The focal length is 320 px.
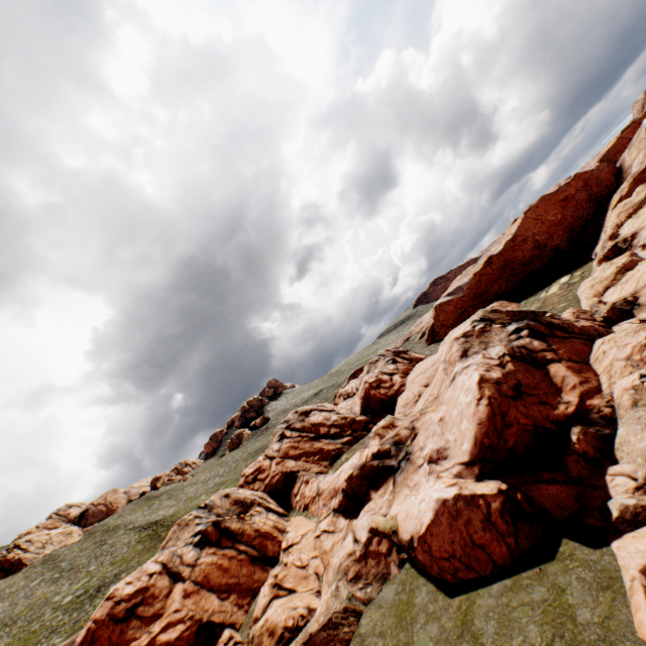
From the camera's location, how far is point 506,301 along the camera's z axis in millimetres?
49844

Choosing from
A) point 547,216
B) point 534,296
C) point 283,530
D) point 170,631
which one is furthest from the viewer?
point 547,216

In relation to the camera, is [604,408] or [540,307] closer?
[604,408]

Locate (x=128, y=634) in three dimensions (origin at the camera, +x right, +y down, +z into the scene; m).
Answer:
(-11.50, 18.42, 19.11)

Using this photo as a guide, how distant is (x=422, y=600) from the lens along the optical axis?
45.0 ft

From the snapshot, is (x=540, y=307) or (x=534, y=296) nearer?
(x=540, y=307)

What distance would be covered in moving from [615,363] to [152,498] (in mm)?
79208

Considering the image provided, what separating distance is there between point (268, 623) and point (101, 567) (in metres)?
43.9

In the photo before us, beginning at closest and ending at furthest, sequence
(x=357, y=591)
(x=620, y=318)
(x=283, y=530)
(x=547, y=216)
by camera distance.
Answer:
(x=357, y=591), (x=620, y=318), (x=283, y=530), (x=547, y=216)

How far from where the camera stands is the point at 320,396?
76.2 m

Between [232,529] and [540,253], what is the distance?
55359 millimetres

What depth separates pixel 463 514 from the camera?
14.2 meters

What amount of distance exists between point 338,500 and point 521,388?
15097 millimetres

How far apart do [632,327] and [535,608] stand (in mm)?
13581

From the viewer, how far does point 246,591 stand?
21.8m

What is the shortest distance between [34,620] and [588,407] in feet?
203

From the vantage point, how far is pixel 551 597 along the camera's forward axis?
1072 cm

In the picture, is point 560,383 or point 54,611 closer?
point 560,383

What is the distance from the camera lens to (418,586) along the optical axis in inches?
567

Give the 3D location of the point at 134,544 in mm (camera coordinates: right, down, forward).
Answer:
(-27684, 32582, 47500)

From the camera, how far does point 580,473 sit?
13.5m

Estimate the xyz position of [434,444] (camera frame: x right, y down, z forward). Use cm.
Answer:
(702, 765, 2033)

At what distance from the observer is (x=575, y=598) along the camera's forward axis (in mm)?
10266
